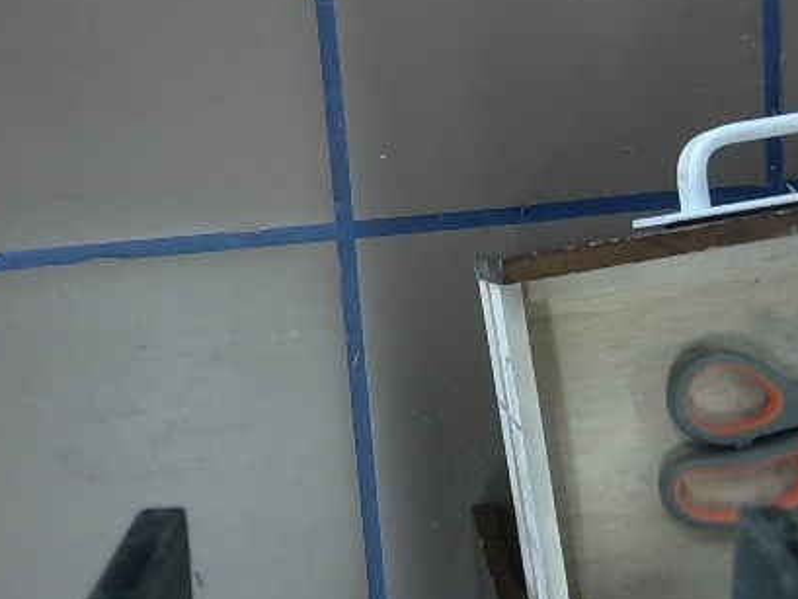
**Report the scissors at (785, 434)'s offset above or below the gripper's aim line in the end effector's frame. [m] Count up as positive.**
-0.068

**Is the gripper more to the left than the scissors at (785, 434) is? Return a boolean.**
True

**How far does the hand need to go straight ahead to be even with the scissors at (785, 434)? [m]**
0.227

